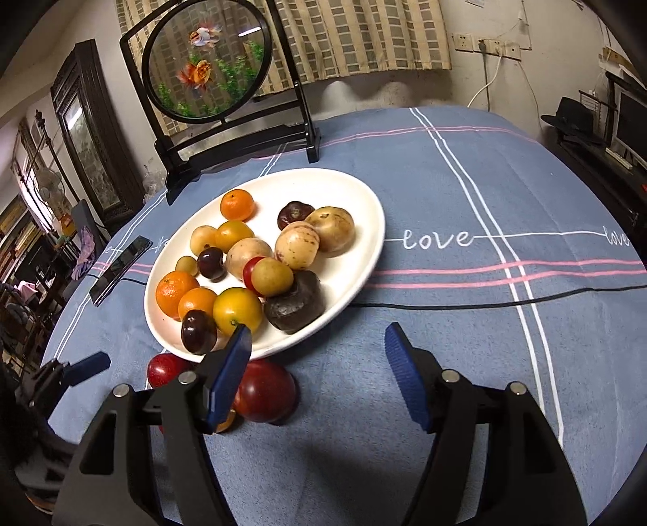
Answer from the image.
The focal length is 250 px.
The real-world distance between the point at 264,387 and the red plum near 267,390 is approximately 3 mm.
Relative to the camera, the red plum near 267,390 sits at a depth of 123 mm.
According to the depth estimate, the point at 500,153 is 267 mm from the camera.
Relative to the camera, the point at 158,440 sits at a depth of 130 mm.
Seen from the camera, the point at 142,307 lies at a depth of 244 mm.
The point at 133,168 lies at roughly 1202 mm from the camera.
